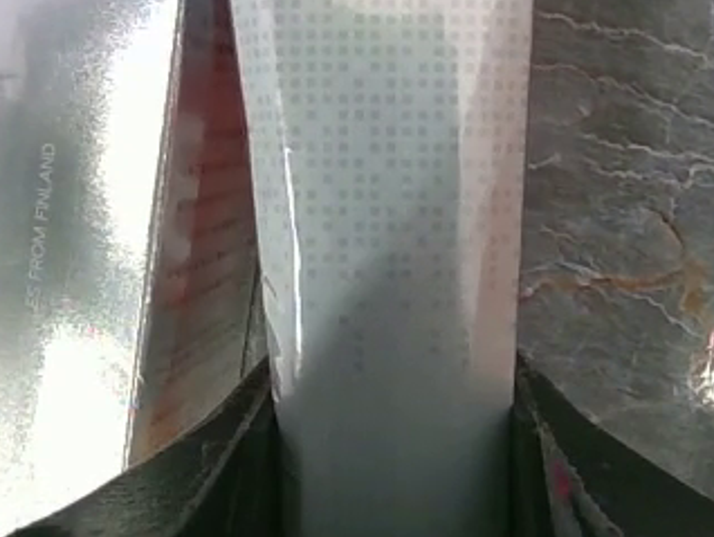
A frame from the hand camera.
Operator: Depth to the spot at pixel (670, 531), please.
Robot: The scene depth at the spot at pixel (670, 531) is 73 millimetres.
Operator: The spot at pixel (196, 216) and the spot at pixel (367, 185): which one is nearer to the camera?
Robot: Comparing the spot at pixel (196, 216) and the spot at pixel (367, 185), the smaller distance from the camera belongs to the spot at pixel (367, 185).
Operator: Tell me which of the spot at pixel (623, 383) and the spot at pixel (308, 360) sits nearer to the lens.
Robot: Out of the spot at pixel (623, 383) and the spot at pixel (308, 360), closest to the camera is the spot at pixel (308, 360).
